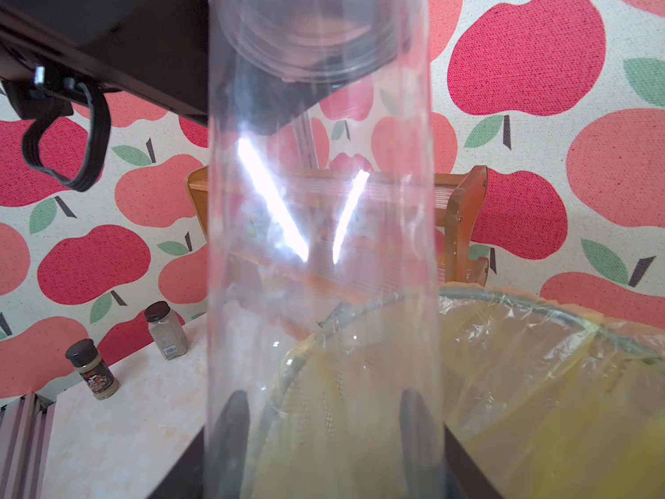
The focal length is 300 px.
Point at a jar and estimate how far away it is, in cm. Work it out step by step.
Location: (82, 354)
Edges: (75, 343), (112, 394)
Apparent size = √((112 - 75)² + (394 - 343)²) = 63 px
Physical size ≈ 11.2 cm
Distance from the camera = focal length × physical size / apparent size = 300 × 11.2 / 63 = 53.3 cm
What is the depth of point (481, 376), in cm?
21.6
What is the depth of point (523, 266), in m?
0.485
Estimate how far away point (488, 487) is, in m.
0.061
